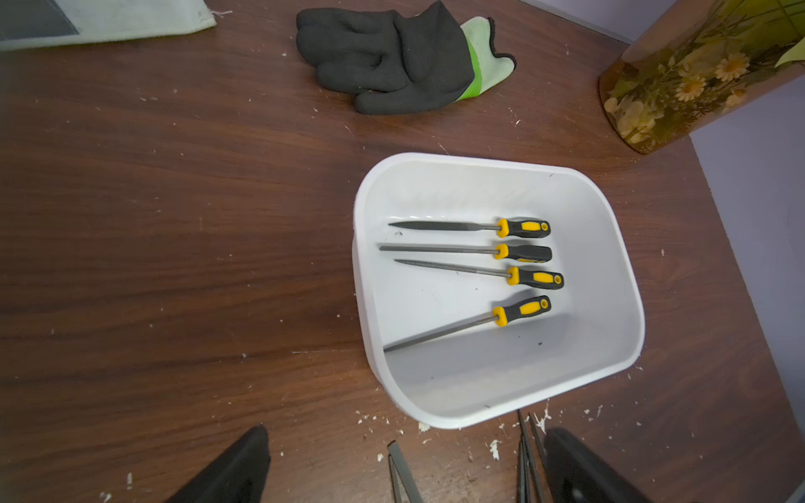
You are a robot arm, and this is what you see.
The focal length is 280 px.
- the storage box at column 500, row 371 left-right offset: 3.3in right
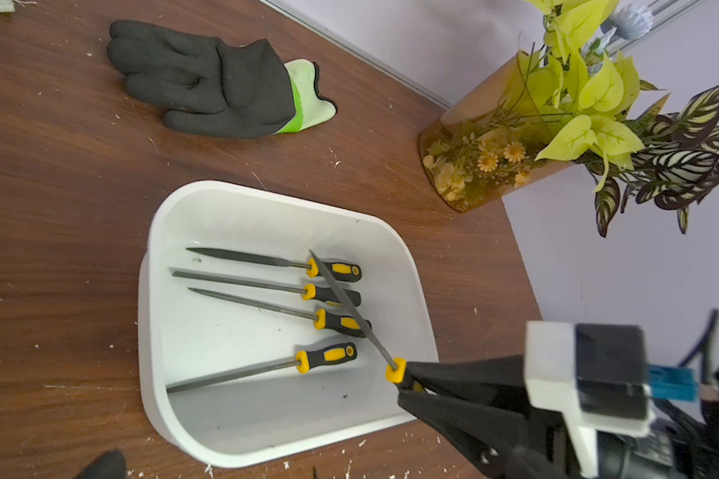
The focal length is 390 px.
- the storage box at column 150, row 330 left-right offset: 3.4in left
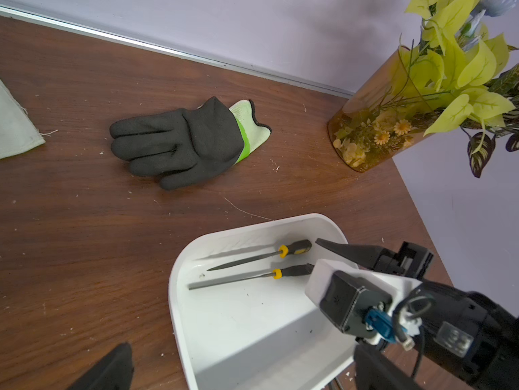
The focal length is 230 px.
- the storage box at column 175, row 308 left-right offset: 2.0in left
